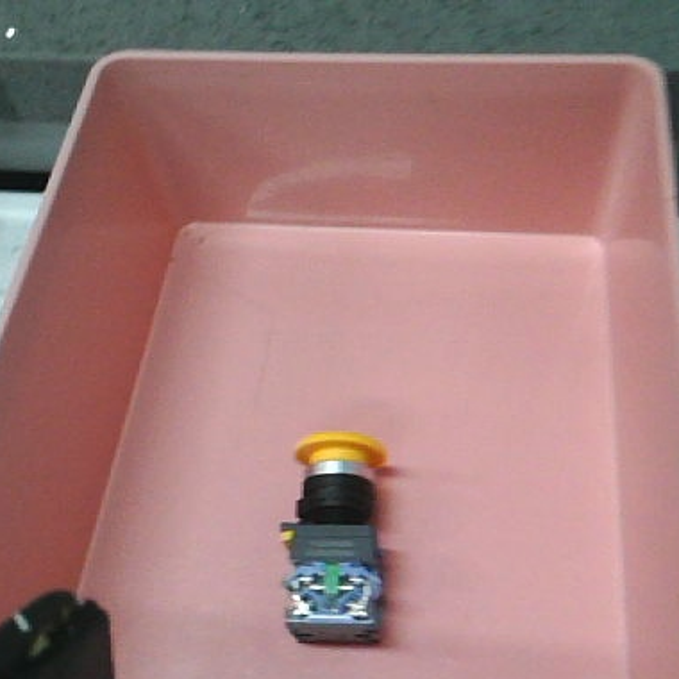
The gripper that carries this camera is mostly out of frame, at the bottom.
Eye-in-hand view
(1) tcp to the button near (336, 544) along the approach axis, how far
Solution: 0.193 metres from the fingertips.
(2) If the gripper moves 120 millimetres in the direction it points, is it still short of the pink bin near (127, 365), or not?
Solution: Yep
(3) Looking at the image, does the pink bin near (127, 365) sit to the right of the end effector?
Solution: Nope
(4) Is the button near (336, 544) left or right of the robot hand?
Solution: From what I can see, left.
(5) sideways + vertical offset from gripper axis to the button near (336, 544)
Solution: The in-plane displacement from the gripper axis to the button near (336, 544) amounts to 0.019 metres to the left and 0.092 metres down.
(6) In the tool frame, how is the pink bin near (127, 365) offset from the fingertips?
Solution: Move the gripper 0.119 metres to the left, 0.052 metres down and 0.284 metres forward.
